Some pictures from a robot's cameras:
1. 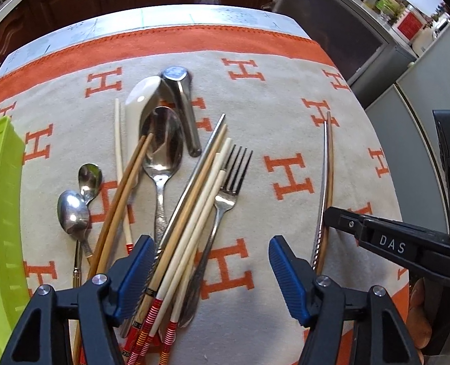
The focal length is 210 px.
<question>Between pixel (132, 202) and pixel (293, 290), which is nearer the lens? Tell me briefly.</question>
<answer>Pixel (293, 290) is nearer.</answer>
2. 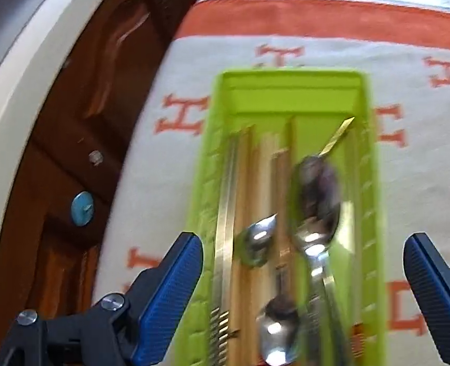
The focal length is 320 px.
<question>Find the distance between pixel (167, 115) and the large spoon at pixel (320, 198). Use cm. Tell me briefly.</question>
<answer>The distance is about 16.7cm.</answer>
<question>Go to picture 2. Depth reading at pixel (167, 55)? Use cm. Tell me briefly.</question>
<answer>Maybe 33.7cm.</answer>
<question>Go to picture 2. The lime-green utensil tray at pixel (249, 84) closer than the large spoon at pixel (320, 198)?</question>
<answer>No</answer>
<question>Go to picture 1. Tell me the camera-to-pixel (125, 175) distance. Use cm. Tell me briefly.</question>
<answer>About 17.0cm.</answer>
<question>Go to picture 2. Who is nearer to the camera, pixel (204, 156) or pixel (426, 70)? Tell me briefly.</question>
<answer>Pixel (204, 156) sits closer.</answer>
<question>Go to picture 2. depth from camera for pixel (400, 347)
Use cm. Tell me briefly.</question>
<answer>The camera is 17.4cm from pixel (400, 347).</answer>
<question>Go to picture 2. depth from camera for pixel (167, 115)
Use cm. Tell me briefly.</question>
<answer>The camera is 29.8cm from pixel (167, 115).</answer>
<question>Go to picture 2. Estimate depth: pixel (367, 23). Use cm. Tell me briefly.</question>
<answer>Maybe 30.1cm.</answer>
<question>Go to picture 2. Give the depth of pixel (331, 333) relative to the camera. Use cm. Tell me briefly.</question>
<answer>Somewhere near 18.8cm.</answer>
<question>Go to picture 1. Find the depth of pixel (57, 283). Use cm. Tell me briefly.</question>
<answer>13.1cm from the camera.</answer>
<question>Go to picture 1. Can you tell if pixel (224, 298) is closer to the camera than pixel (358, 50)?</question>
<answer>Yes</answer>
